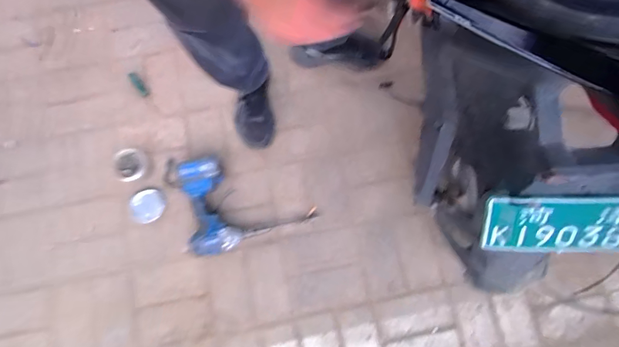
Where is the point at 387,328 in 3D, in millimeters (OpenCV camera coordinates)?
(194, 383, 844)

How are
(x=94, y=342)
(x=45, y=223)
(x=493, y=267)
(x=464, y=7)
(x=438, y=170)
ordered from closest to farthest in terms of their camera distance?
(x=464, y=7)
(x=493, y=267)
(x=438, y=170)
(x=94, y=342)
(x=45, y=223)

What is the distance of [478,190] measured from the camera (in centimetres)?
61.5

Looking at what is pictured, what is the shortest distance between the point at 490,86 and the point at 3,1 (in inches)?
54.10

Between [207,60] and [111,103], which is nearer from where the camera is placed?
[207,60]

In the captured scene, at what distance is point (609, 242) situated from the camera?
414 millimetres

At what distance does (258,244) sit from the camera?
90.3 cm

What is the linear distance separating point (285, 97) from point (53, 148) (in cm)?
67.0

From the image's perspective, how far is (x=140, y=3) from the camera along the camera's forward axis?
1.011 meters

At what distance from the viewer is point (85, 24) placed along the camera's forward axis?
1.026 m

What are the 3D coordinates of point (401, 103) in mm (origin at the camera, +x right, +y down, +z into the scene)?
(252, -191, 933)

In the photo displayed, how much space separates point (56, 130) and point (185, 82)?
0.391 metres

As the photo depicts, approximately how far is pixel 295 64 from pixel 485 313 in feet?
2.775

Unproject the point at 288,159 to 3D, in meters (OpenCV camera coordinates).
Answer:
(-0.058, -0.040, 0.945)

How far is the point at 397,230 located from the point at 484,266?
0.272 meters

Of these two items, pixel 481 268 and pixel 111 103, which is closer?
pixel 481 268

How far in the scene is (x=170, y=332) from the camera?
0.841 metres

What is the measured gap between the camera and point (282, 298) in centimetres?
87.4

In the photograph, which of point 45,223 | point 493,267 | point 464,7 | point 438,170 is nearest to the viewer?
point 464,7

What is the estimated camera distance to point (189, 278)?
0.871m

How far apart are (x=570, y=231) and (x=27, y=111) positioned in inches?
50.74

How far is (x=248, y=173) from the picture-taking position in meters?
0.933
